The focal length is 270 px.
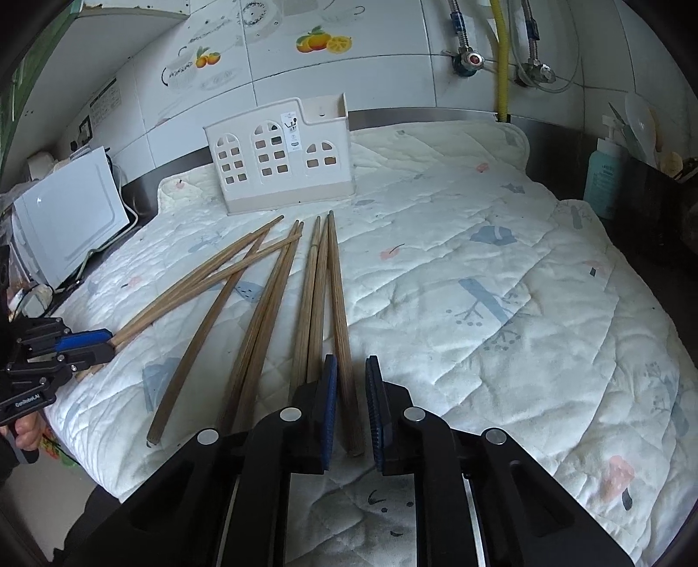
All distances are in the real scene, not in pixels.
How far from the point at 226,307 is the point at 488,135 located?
462mm

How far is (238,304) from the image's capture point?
0.608 ft

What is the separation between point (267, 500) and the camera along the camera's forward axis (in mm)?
45

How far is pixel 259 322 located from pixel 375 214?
175 mm

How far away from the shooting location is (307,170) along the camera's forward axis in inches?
12.14

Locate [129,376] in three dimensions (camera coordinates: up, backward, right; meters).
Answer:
(-0.056, -0.138, -0.155)

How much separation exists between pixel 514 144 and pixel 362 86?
28.5cm

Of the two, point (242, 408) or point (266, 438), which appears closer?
point (266, 438)

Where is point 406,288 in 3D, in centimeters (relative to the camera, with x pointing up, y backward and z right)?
(0.5, -17.1, 3.8)

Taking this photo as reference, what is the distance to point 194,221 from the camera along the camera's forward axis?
0.369 m

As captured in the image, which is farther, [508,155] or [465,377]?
[508,155]

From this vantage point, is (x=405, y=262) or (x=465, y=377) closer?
(x=465, y=377)

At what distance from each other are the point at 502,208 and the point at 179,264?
367 mm

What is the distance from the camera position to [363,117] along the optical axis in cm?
39.1

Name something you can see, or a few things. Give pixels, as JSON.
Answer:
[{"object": "white appliance", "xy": [65, 217]}]

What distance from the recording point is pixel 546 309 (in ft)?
0.439

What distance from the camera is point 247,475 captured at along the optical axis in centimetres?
5.2

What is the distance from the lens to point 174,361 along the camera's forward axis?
146mm
